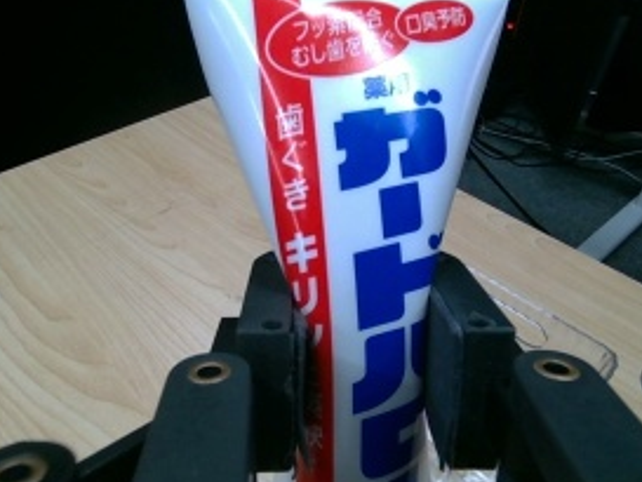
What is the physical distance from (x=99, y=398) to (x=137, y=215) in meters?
0.184

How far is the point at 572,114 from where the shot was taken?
1.773 metres

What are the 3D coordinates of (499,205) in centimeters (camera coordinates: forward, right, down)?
(156.8, 54.4, -10.7)

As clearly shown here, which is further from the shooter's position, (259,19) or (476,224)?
(476,224)

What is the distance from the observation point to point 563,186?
165.5 cm

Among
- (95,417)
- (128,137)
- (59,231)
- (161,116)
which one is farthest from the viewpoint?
(161,116)

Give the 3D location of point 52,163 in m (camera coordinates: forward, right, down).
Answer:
(0.504, -0.267, -0.077)

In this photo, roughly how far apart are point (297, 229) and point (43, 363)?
1.039 ft

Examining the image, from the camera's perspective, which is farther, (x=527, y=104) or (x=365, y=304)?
(x=527, y=104)

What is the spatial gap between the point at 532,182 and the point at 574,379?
1739mm

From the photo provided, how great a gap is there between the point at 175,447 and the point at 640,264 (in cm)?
159.3

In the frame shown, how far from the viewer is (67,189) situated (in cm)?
47.1

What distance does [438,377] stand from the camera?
0.269ft

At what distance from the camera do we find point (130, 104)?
2.883 ft

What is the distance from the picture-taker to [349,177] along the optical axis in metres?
0.078

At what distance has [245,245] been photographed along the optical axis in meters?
0.425

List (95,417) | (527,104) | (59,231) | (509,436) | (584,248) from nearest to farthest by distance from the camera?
(509,436) < (95,417) < (59,231) < (584,248) < (527,104)

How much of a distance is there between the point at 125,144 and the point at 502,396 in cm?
52.9

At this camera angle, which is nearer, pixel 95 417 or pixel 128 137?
pixel 95 417

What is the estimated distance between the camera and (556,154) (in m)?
1.798

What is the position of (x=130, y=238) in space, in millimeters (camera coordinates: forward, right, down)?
(423, -159, -2)

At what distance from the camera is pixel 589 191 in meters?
1.636

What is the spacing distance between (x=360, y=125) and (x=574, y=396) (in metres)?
0.047
